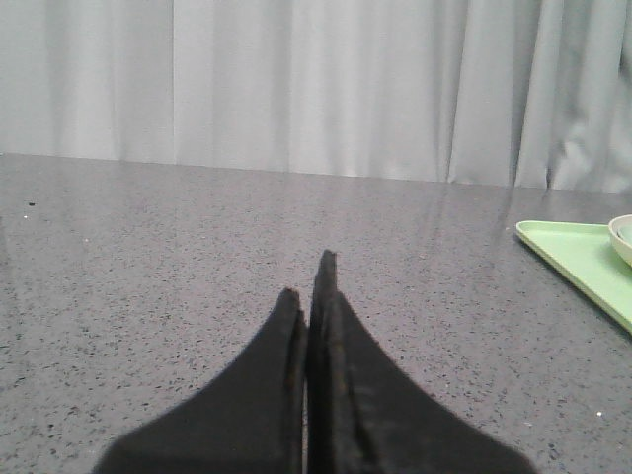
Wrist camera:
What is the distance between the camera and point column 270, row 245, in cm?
46.6 cm
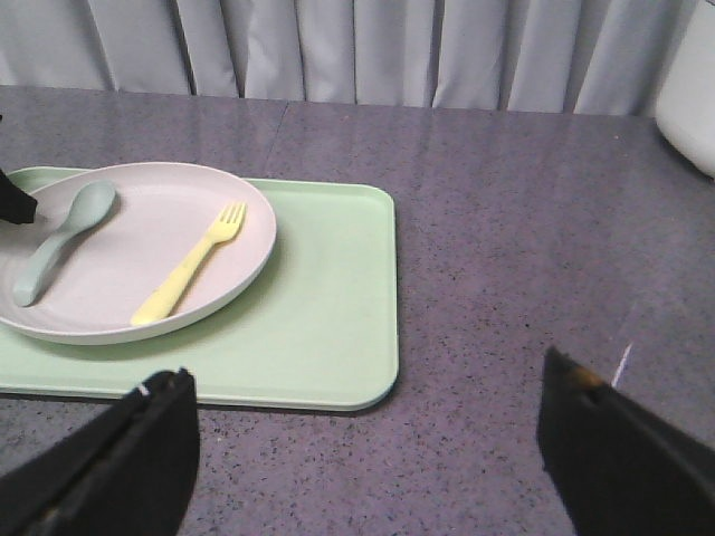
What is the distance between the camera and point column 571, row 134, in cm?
67.4 cm
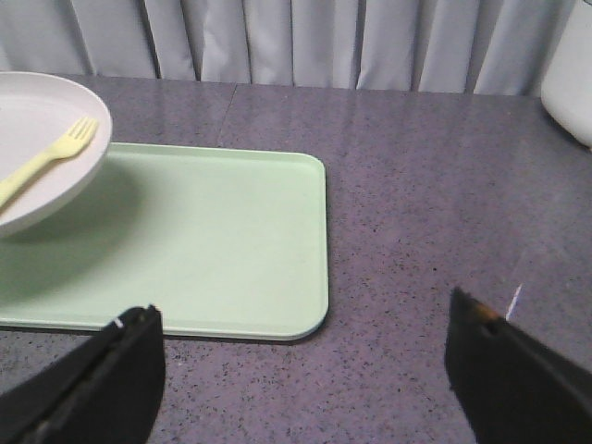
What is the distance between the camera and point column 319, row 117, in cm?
64.3 cm
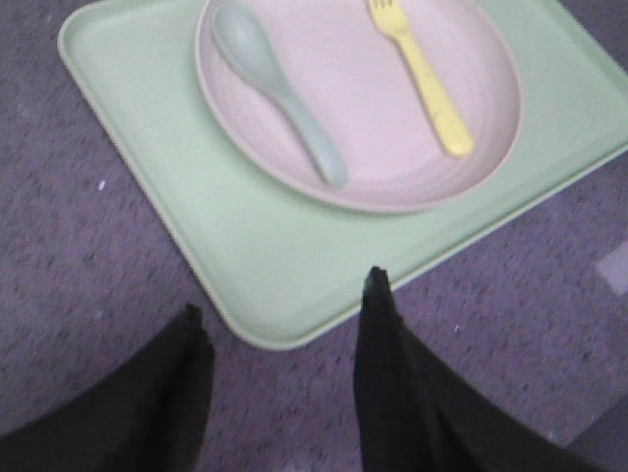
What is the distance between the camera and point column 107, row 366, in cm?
29.4 cm
